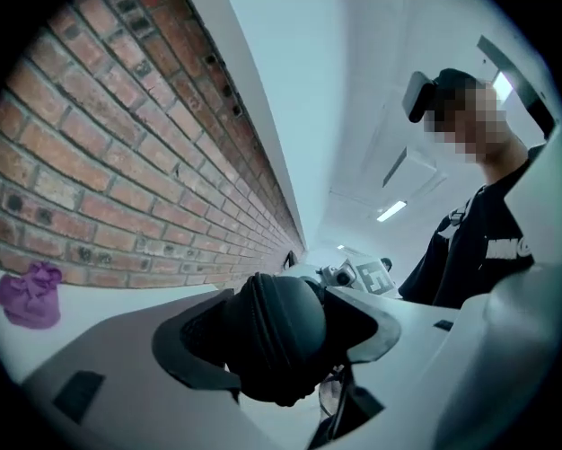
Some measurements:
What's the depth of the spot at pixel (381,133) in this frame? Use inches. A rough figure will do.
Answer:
61 inches
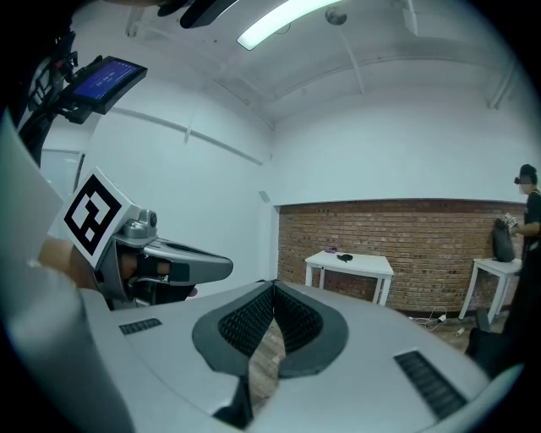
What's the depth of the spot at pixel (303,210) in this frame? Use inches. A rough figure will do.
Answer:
78 inches
